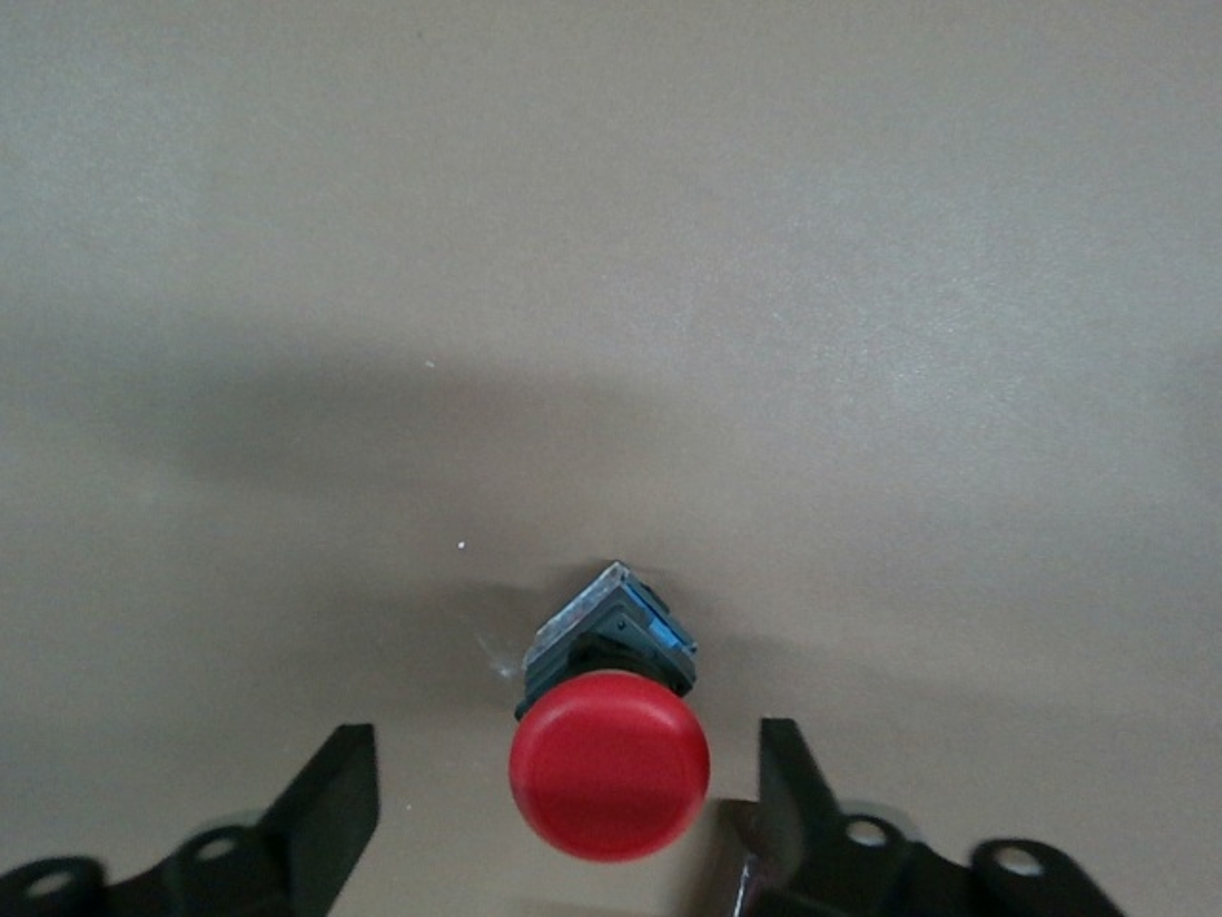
Compared to 0.7 in, is the red button at <608, 759> wider? Answer yes or no. Yes.
What's the camera depth reading for the red button at <608, 759>? 5.4 in.
